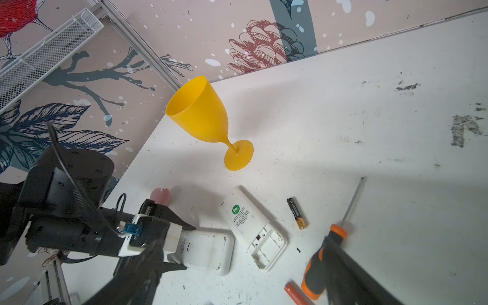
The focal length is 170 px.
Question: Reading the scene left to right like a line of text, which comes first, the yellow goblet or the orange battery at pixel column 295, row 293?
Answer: the yellow goblet

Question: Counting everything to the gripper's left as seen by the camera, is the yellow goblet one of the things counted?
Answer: yes

